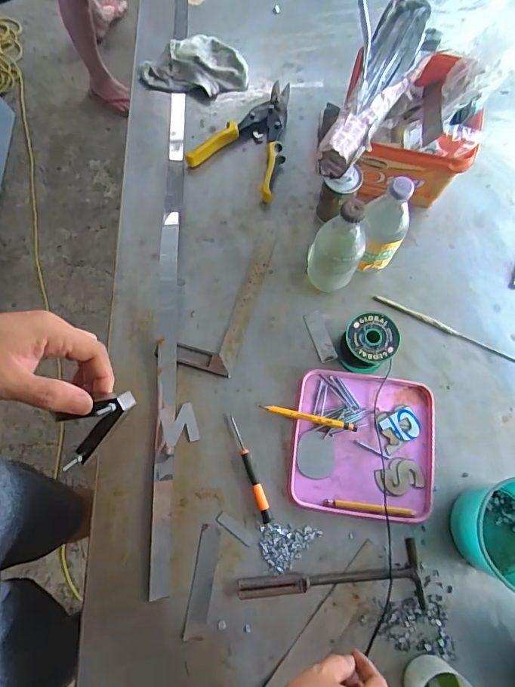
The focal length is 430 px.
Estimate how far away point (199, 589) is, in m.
0.53
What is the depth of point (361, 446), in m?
0.57
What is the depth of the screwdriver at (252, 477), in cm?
56.1
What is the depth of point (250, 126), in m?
0.70
